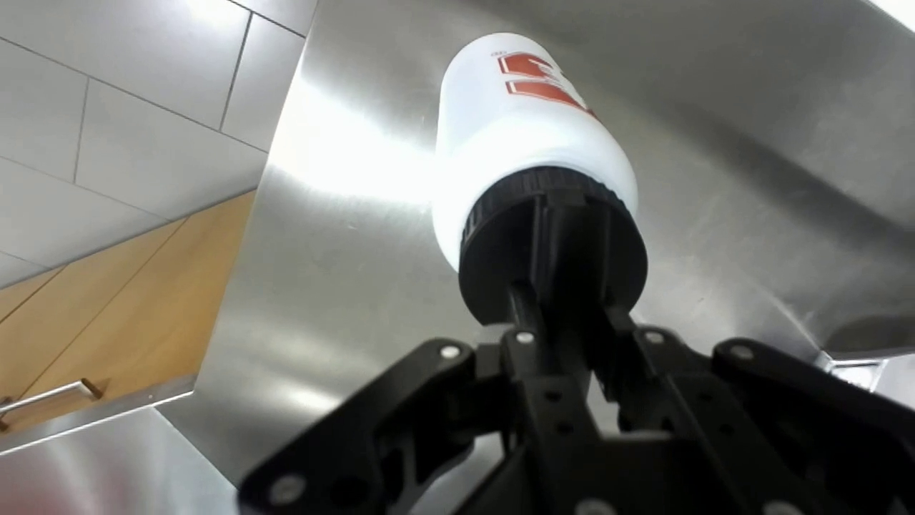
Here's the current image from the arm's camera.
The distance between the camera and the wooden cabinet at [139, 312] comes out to 882 millimetres.
